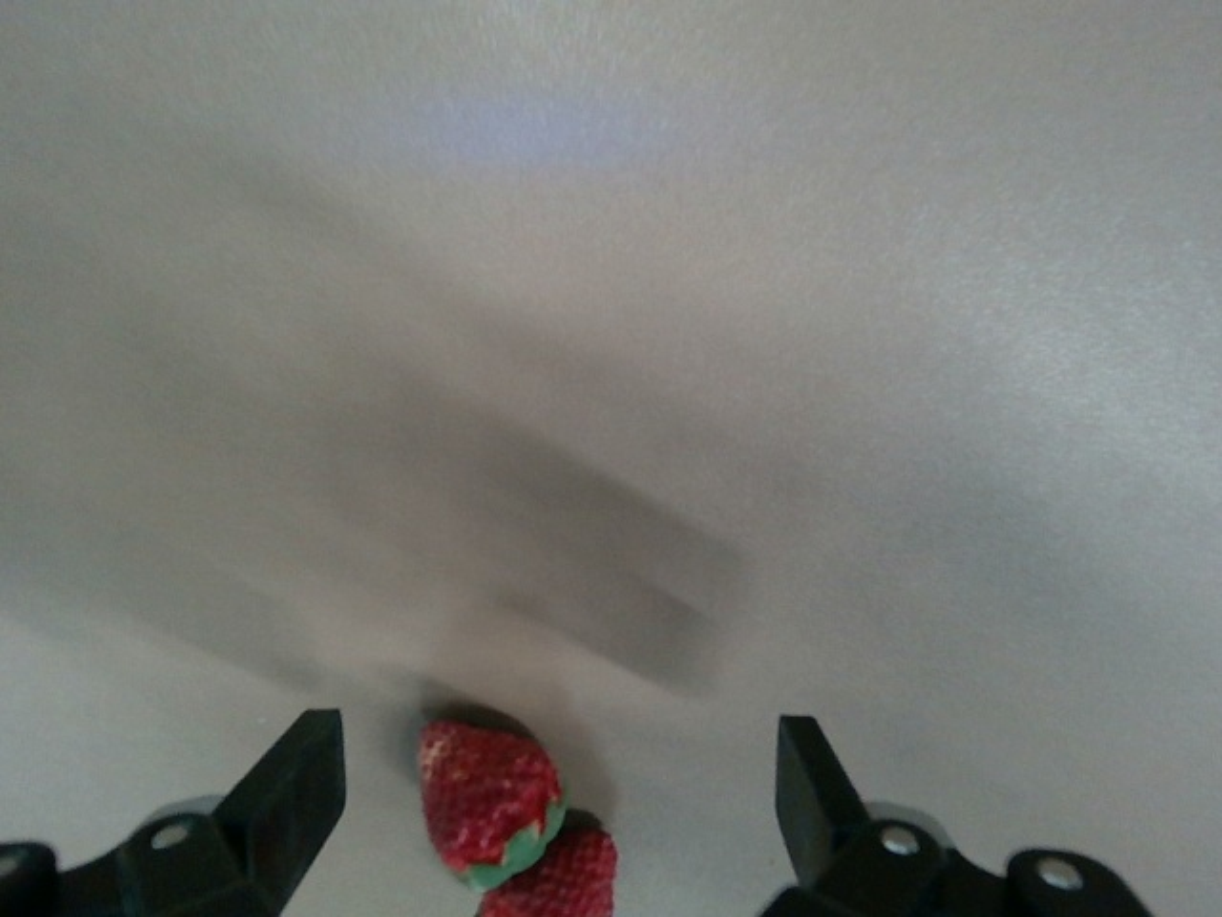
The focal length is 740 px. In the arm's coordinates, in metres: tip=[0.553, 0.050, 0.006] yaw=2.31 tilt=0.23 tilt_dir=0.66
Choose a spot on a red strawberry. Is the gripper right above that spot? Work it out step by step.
Red strawberry: at (569, 883)
Spot straight below the gripper: (570, 701)
Offset right in the image ≈ 0.000 m
Offset up in the image ≈ -0.040 m
Image right, in the arm's axes = (cos(yaw), sin(yaw)) = (cos(2.31), sin(2.31)) = (-0.674, 0.739)
Image up, in the arm's axes = (-sin(yaw), cos(yaw)) = (-0.739, -0.674)
Move = offset right × image right + offset up × image up = 0.000 × (-0.674, 0.739) + (-0.040) × (-0.739, -0.674) = (0.030, 0.027) m
Goal = tip + move = (0.553, 0.050) + (0.030, 0.027) = (0.583, 0.077) m
Distance to move = √(0.030² + 0.027²) = 0.040 m
Lined up (within 0.02 m)? 0.040 ≥ 0.02, so no
